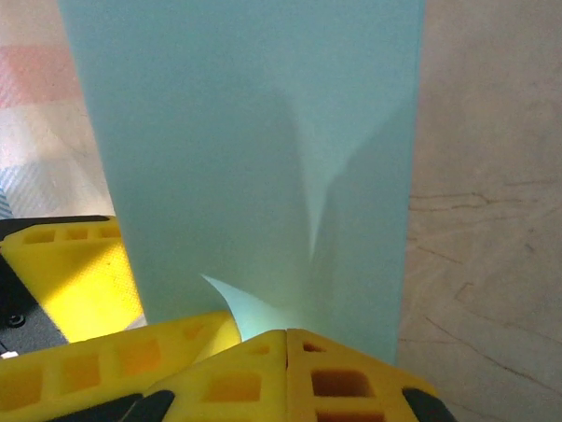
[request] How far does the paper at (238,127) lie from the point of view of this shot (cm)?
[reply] Approximately 8.2 cm.
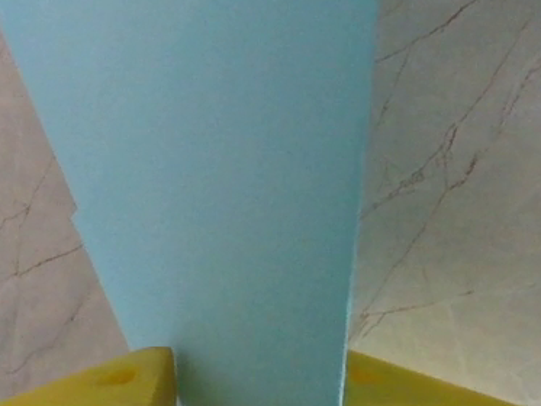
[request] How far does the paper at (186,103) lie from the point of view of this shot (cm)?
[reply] Approximately 11.3 cm.
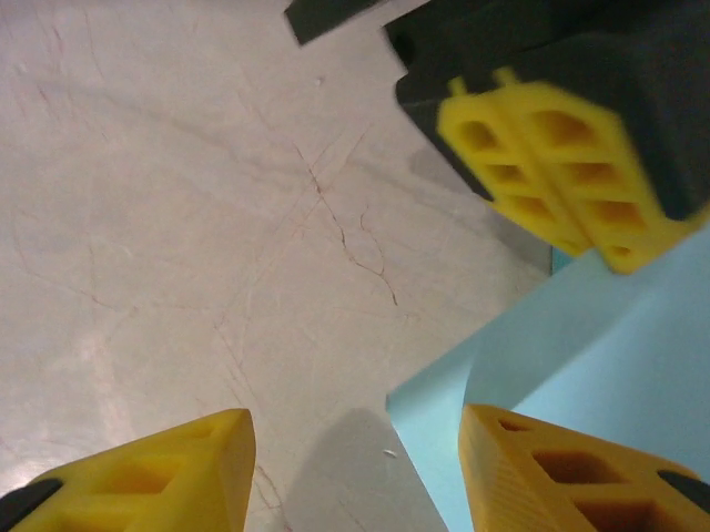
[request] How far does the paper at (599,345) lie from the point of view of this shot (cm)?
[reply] Approximately 10.2 cm.
